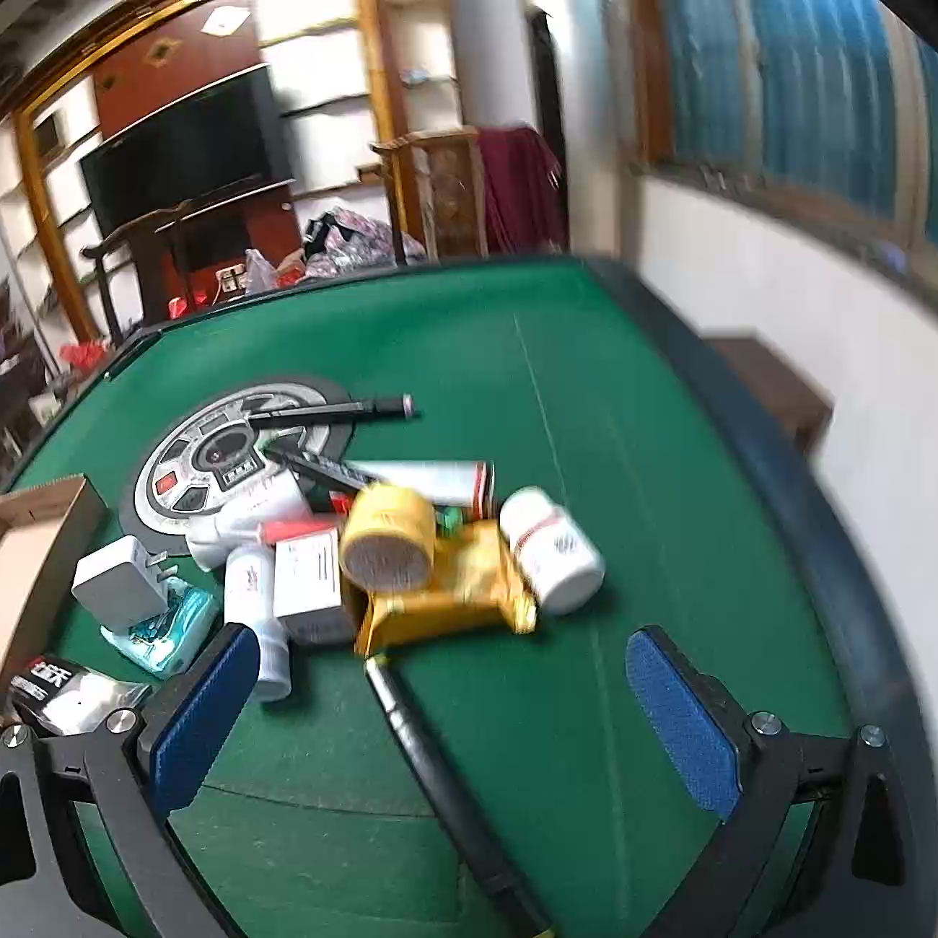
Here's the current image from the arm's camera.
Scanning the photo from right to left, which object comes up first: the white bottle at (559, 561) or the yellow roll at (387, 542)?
the white bottle
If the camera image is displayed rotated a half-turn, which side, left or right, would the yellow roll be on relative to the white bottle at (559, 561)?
right
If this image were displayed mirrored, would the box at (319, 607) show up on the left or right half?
right
